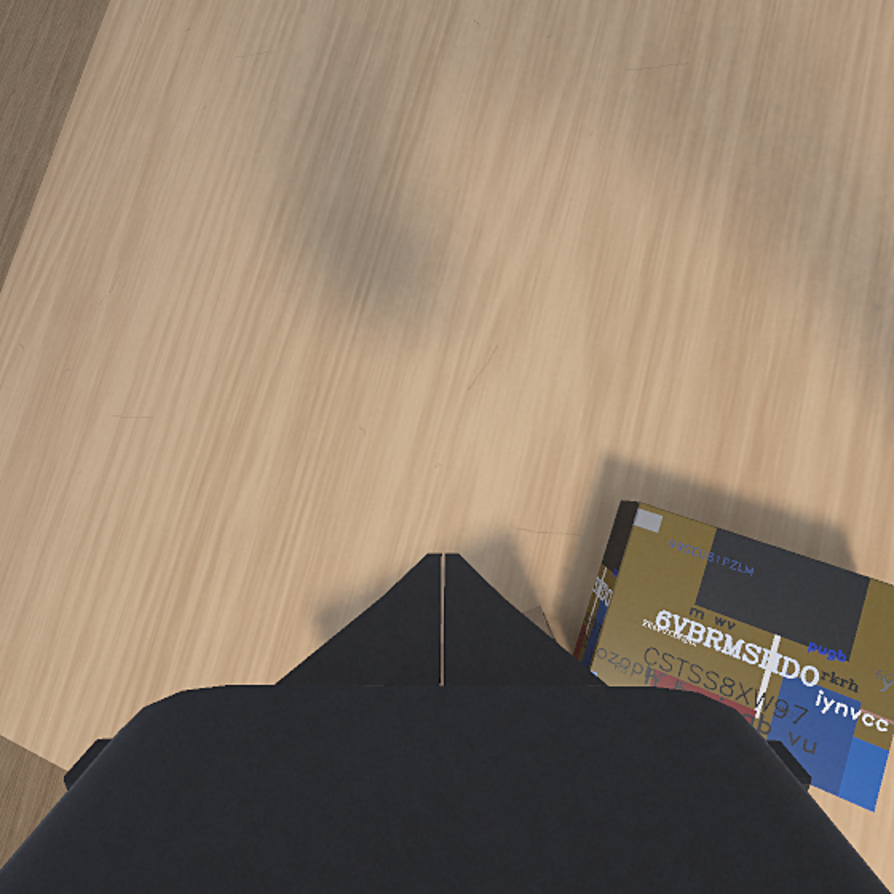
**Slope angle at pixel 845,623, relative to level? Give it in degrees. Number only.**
0

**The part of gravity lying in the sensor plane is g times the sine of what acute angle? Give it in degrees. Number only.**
11

